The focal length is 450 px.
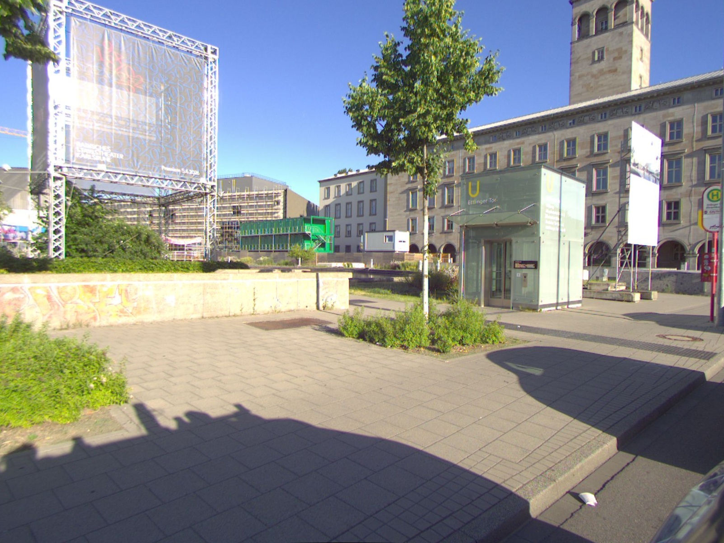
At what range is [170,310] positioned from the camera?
8.85m

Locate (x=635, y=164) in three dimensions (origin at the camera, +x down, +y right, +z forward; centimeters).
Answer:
(-409, 1080, 1816)

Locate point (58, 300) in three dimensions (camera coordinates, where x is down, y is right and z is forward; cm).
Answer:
(48, -522, 753)

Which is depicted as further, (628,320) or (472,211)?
(472,211)

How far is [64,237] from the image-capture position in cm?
1312

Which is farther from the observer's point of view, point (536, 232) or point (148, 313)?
point (536, 232)

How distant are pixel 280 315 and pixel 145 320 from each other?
2.73 m

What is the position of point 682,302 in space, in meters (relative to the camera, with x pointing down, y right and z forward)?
(1.16, 12.27, 17.71)

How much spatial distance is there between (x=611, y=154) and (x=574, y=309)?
157 ft

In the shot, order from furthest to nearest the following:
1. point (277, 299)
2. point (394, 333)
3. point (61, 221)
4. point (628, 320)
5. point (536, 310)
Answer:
1. point (61, 221)
2. point (536, 310)
3. point (628, 320)
4. point (277, 299)
5. point (394, 333)

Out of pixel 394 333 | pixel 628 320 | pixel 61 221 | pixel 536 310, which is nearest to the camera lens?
pixel 394 333

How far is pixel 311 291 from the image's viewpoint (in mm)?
11310

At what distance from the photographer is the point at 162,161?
15.0 meters

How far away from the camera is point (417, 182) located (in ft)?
243

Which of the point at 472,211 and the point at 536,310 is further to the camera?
the point at 472,211

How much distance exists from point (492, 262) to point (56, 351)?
41.2 ft

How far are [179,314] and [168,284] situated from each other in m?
0.64

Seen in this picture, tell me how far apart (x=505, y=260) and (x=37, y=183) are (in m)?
17.1

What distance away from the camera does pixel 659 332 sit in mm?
9745

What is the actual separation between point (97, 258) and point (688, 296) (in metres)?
25.4

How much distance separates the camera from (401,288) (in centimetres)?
1881

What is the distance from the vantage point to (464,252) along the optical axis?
15249mm

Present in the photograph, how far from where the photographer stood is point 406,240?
64.3m
